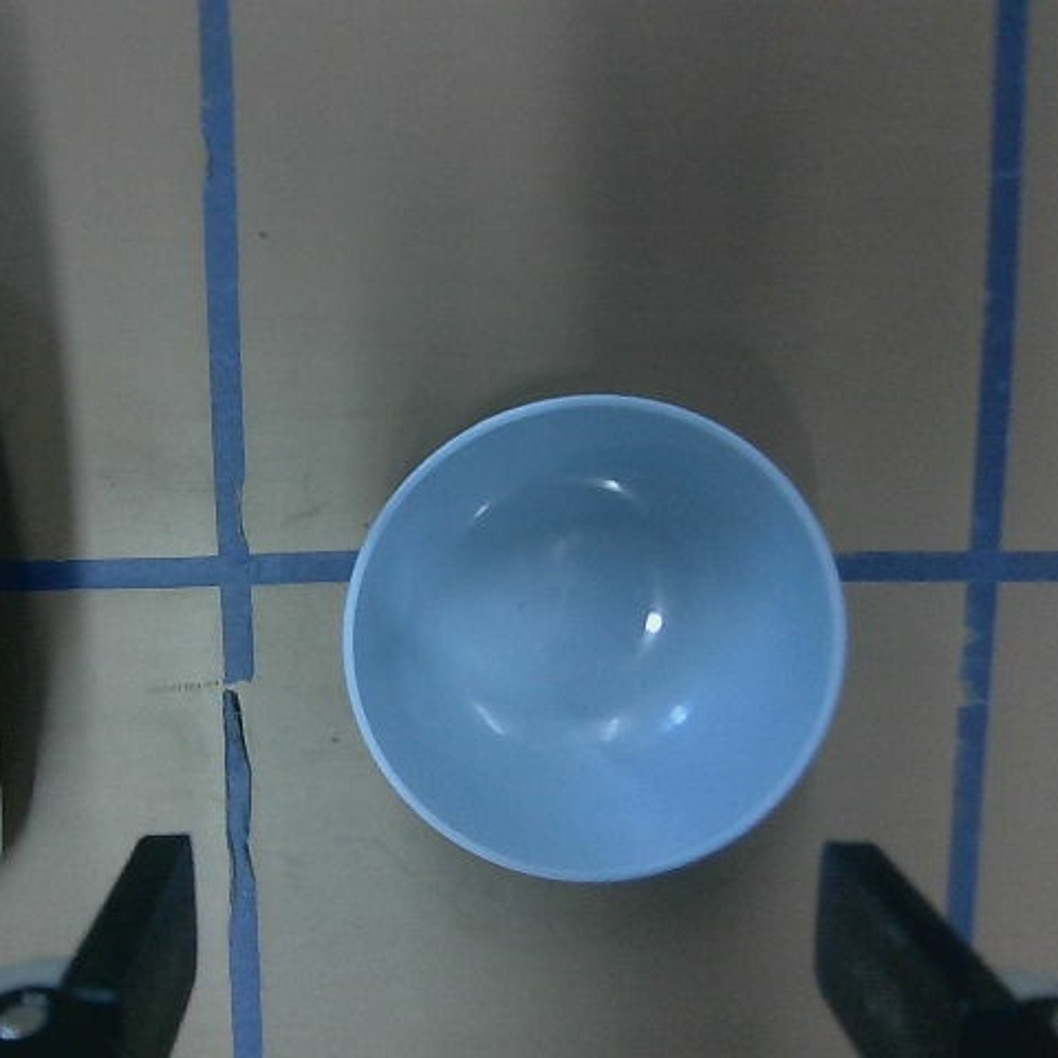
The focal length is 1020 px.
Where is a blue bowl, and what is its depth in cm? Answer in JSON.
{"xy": [594, 638], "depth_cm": 33.5}
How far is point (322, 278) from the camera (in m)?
0.323
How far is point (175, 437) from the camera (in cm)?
33.2
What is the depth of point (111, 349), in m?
0.328
